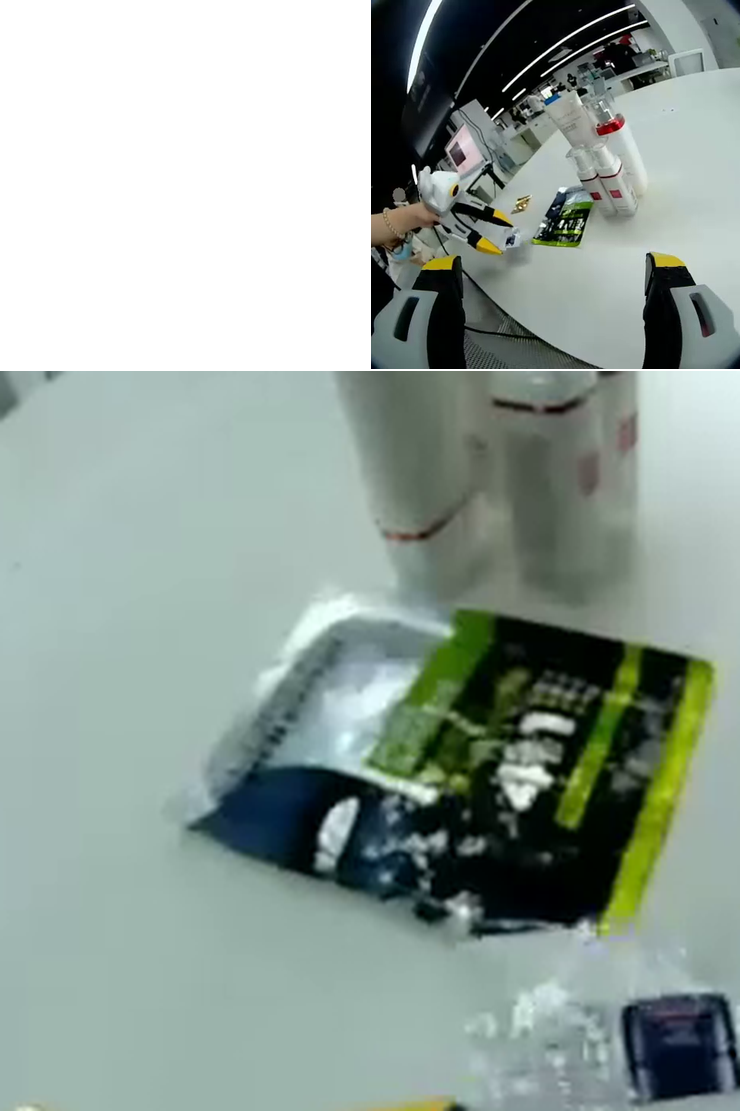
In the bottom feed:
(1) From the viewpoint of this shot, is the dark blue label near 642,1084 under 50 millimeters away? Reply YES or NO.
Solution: NO
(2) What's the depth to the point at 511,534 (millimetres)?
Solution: 239 millimeters
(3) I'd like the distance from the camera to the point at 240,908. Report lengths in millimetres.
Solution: 212 millimeters
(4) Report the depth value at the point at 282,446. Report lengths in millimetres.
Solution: 406 millimeters
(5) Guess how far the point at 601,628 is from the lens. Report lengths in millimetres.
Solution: 234 millimeters
